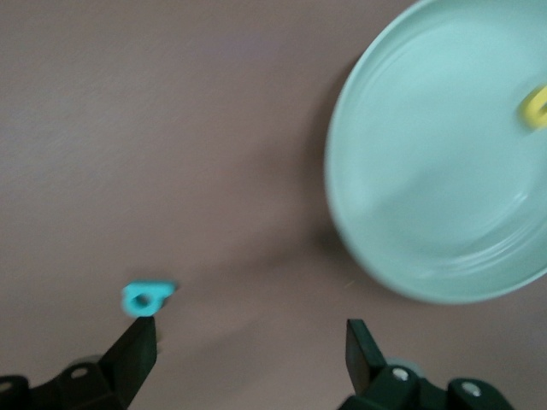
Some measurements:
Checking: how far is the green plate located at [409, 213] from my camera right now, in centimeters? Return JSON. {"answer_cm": 23}
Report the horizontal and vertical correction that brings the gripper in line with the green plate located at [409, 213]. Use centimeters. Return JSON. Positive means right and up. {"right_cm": 11, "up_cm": 5}
